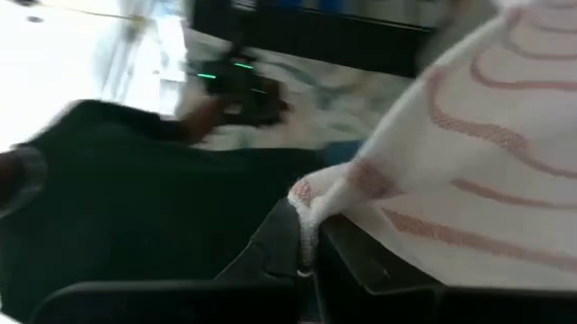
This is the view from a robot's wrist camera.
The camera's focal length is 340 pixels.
which one closer to camera, point 518,313 or point 157,18?
[1] point 157,18
[2] point 518,313
Answer: [2] point 518,313
How far is point 33,88 from where the picture was taken?
[1] 545 centimeters
[2] 334 centimeters
[3] 889 centimeters
[4] 204 centimeters
Answer: [4] 204 centimeters
Point 424,29 is it farther from camera than point 31,73?
[1] Yes
[2] No
Answer: [1] Yes
Point 374,122 is how far from the camera?
[1] 122 centimeters
[2] 33 centimeters
[3] 63 centimeters
[4] 235 centimeters
Answer: [4] 235 centimeters
Point 416,36 closer than 380 centimeters to the lens?
[1] No
[2] Yes
Answer: [2] Yes
